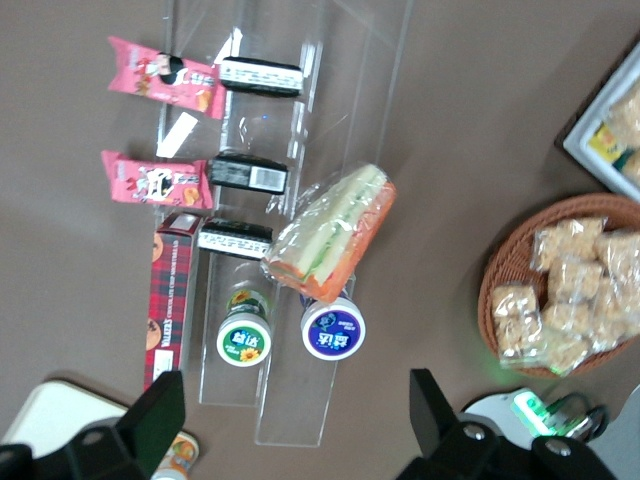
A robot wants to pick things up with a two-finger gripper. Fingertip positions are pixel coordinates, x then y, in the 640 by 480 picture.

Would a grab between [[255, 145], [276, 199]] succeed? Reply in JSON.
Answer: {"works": false, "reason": "blocked"}

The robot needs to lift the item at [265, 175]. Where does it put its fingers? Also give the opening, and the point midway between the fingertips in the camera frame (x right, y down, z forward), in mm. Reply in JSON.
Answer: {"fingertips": [[215, 192], [294, 158]], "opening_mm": 89, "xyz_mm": [-72, -67, 396]}

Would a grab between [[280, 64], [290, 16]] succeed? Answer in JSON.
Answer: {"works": false, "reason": "finger_hits_object"}

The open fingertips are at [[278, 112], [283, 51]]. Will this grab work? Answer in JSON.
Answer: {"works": true}

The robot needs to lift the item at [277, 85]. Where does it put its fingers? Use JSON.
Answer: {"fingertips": [[261, 107], [265, 51]]}

